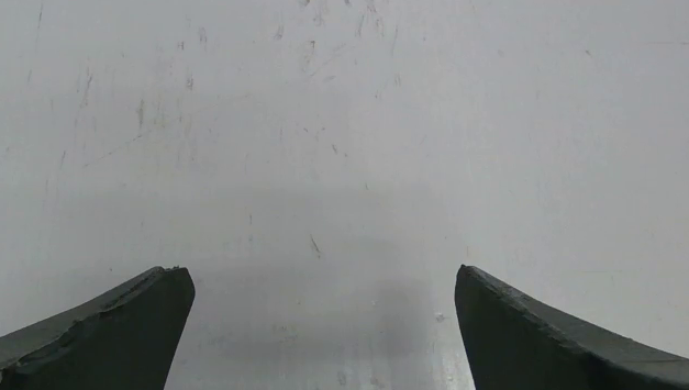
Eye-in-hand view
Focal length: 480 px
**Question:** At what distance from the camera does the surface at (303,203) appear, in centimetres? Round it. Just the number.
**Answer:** 20

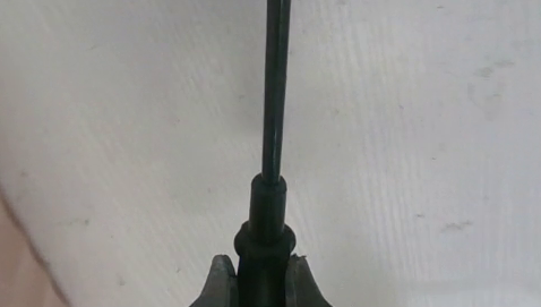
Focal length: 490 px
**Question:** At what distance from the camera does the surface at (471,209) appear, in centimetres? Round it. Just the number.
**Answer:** 27

